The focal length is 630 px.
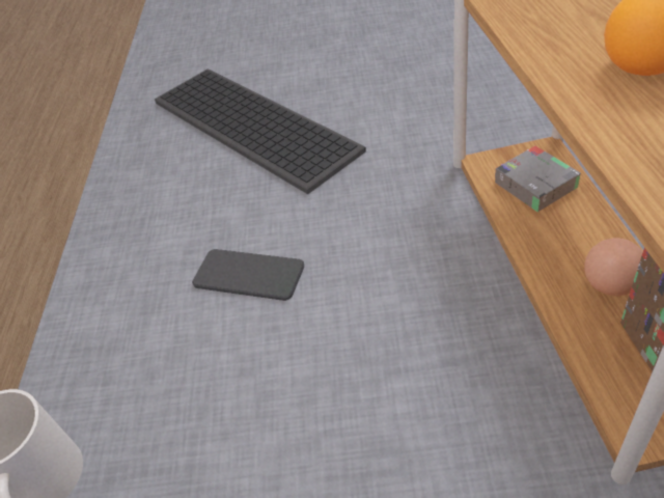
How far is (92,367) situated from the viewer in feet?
2.586

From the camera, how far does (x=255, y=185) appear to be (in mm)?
996

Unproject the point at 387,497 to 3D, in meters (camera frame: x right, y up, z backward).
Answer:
(0.055, -0.247, -0.626)

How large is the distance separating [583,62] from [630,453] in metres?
0.375

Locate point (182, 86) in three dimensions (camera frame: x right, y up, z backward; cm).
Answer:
(-28.7, 31.1, -120.7)

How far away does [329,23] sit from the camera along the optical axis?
1.342m

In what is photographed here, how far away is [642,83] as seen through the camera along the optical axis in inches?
23.24

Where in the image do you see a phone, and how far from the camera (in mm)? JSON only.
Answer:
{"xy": [249, 274], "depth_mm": 852}

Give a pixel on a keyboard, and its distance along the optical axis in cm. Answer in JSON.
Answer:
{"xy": [261, 130], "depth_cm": 106.9}

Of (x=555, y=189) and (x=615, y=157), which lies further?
(x=555, y=189)

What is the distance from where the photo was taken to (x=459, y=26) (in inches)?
31.33

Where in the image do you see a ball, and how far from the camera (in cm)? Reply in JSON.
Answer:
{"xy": [612, 266], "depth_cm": 69.6}

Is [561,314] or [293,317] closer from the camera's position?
[561,314]

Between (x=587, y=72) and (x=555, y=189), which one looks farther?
(x=555, y=189)

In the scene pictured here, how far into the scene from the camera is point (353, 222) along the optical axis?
90.7 centimetres

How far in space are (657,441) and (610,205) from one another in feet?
1.166

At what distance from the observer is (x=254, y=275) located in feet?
2.786

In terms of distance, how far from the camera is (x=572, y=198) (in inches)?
33.81

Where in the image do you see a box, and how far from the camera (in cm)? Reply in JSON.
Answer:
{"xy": [536, 177], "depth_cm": 85.7}

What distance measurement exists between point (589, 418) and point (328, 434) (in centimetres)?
27.4

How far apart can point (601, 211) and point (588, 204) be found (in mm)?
19
